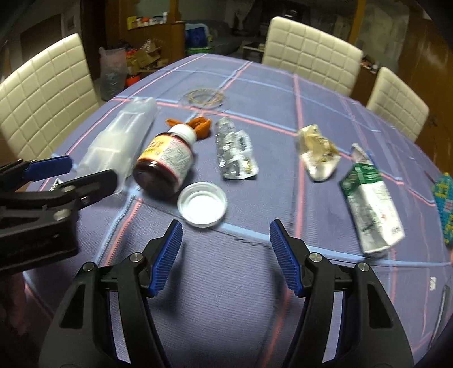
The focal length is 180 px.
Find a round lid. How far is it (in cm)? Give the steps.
Location: (202, 202)
Edge pixels: (186, 187), (219, 220)
Size in the image = sqrt((219 - 186)^2 + (220 - 187)^2) = 47 px
Physical size: about 4.1 cm
Depth = focal length * physical size / size in the image = 180 * 4.1 / 47 = 15.7 cm
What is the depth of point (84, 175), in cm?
12.1
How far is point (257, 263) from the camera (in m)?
0.128
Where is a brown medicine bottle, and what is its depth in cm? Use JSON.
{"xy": [161, 169], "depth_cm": 12.6}
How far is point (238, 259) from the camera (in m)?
0.129
